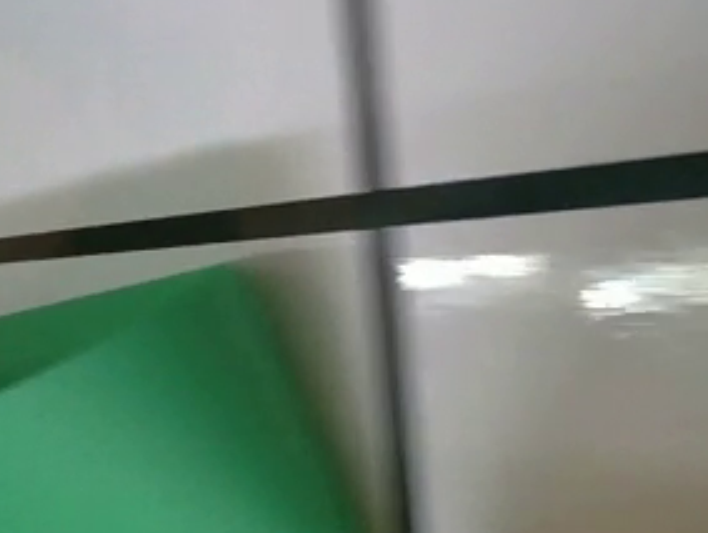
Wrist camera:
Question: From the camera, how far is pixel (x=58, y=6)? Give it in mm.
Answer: ~139 millimetres

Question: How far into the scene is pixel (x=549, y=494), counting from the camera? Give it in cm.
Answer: ~9.7 centimetres

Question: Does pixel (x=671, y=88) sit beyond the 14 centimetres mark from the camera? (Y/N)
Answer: N

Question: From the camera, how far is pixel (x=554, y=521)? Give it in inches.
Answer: ~3.8 inches

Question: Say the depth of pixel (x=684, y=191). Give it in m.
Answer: ~0.086 metres

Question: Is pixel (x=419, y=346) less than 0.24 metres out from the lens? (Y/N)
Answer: Y

